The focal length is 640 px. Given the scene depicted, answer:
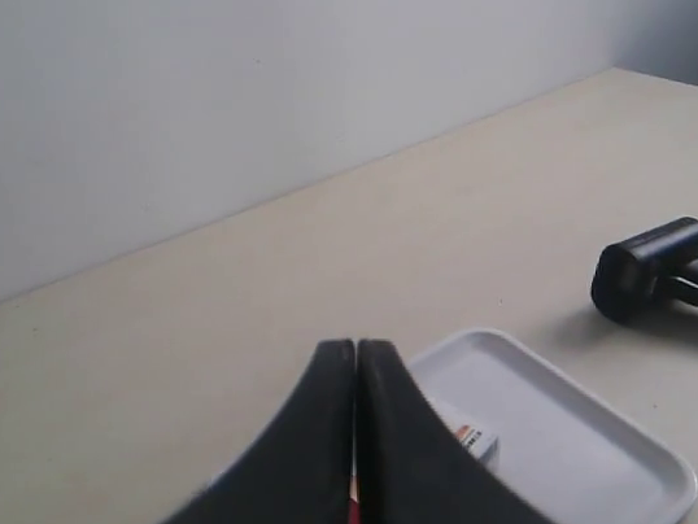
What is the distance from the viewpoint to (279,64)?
25.69 inches

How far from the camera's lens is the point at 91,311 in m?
0.593

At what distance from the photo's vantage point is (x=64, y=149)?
0.575m

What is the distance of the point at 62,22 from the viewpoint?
1.712ft

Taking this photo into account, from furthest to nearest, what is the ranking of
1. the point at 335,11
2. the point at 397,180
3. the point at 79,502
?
1. the point at 397,180
2. the point at 335,11
3. the point at 79,502

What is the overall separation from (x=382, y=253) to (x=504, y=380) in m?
0.198

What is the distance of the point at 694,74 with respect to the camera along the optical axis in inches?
44.87

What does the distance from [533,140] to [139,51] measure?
0.497m

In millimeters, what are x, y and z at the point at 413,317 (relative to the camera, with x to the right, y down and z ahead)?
(55, 47, 546)

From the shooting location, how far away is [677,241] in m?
0.490

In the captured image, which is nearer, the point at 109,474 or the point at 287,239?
the point at 109,474

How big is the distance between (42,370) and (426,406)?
1.692 feet

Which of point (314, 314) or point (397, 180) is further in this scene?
point (397, 180)

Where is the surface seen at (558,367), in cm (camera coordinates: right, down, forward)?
(15.6, 7.8, 48.2)

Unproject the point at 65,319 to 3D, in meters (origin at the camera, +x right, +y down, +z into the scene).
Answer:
(-0.255, 0.051, 0.587)

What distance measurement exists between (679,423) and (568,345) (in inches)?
3.69

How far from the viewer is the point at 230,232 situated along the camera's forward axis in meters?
0.689

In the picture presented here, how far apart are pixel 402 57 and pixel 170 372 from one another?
446 mm

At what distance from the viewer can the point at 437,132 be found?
835 mm

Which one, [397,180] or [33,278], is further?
[397,180]

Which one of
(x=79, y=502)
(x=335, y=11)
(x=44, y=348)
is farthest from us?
(x=335, y=11)

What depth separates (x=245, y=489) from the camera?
72 mm

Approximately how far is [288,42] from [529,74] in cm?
39.6
